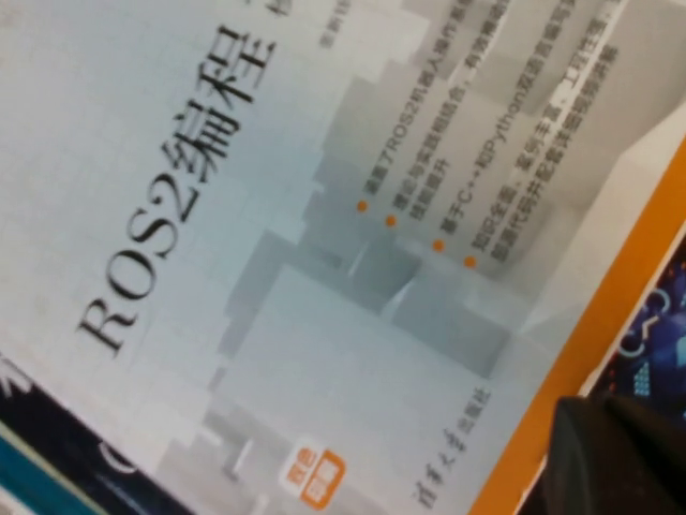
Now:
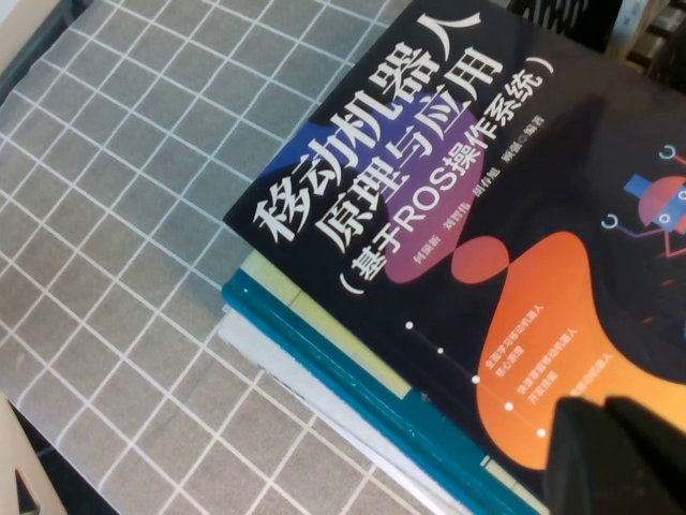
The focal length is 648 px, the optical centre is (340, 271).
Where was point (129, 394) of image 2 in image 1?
out of view
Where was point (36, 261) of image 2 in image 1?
out of view
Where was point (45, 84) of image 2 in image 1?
out of view
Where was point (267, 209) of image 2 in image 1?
out of view
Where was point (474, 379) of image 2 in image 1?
out of view
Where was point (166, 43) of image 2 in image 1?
out of view
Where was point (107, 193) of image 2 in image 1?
out of view
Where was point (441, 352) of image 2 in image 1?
out of view
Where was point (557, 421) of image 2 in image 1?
on the gripper
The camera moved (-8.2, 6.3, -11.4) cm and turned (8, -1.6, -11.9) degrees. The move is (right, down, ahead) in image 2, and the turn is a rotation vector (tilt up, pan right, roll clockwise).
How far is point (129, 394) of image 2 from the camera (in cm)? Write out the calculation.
Same point in image 1: out of view, so can't triangulate
Depth by eye ≈ 44.6 cm
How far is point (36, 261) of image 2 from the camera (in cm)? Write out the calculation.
Same point in image 1: out of view, so can't triangulate
Depth by eye ≈ 50.6 cm
